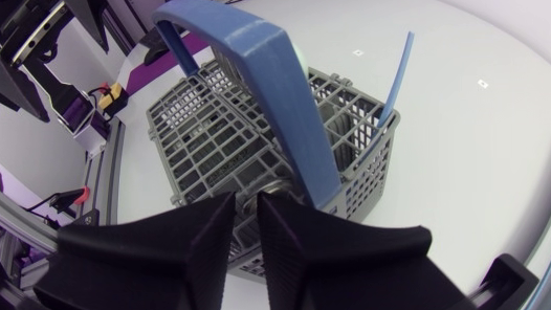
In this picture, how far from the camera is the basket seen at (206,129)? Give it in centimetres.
18.5 centimetres.
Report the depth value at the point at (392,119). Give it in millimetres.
141 millimetres.
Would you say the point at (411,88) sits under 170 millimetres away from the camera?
No.
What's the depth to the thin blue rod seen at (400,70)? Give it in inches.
4.8 inches.
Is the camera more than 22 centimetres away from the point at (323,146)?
No.
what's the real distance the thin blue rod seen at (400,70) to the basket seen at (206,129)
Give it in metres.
0.148 metres.
